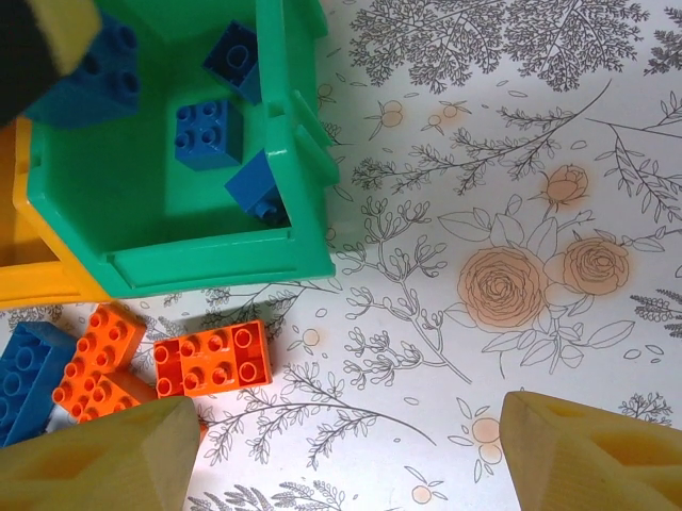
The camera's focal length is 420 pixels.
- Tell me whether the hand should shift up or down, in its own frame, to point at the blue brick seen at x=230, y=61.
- up
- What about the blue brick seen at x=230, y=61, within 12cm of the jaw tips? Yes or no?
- no
